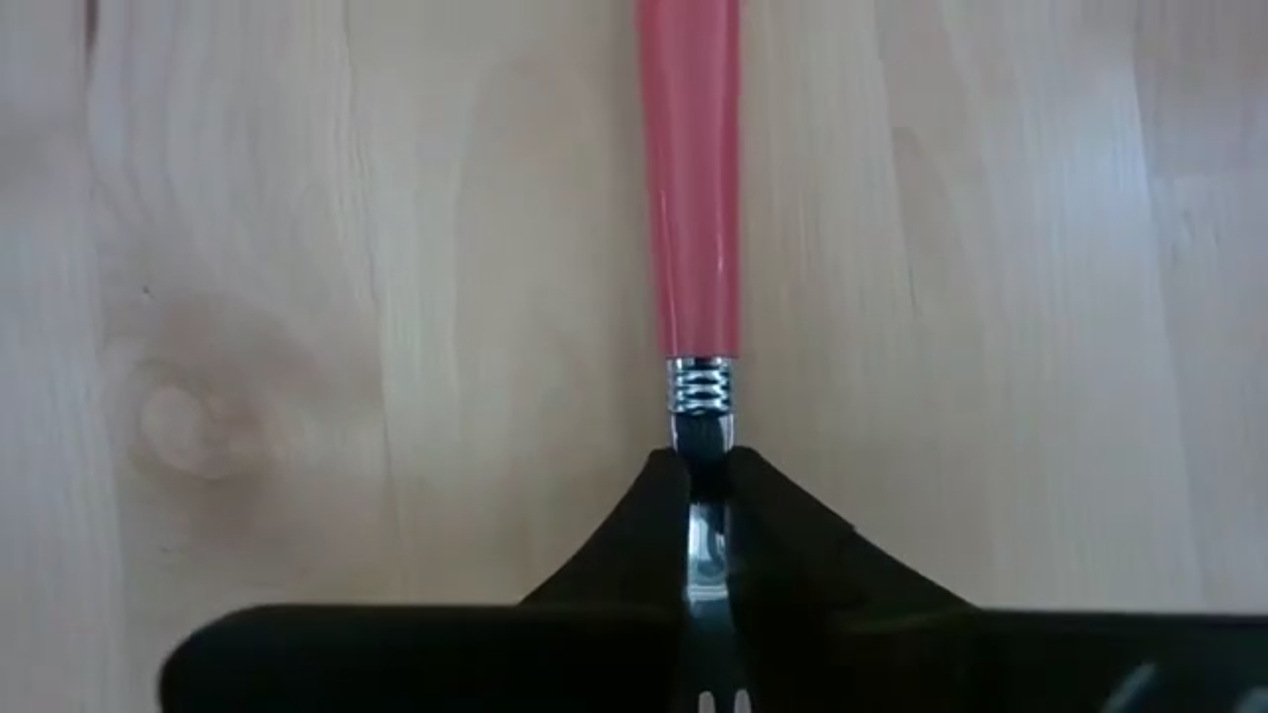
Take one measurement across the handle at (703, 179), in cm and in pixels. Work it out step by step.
Real size ≈ 1.5 cm
Opposite edges: (648, 179), (738, 179)
Apparent size = 738 - 648 = 90 px
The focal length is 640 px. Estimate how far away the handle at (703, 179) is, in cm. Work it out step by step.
Depth = focal length · real size / apparent size = 640 · 1.5 / 90 = 10.7 cm
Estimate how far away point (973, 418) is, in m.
0.116
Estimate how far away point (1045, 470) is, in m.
0.117
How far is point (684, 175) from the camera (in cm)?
10.5
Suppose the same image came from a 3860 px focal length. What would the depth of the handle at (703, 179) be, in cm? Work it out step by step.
Depth = focal length · real size / apparent size = 3860 · 1.5 / 90 = 64.3 cm
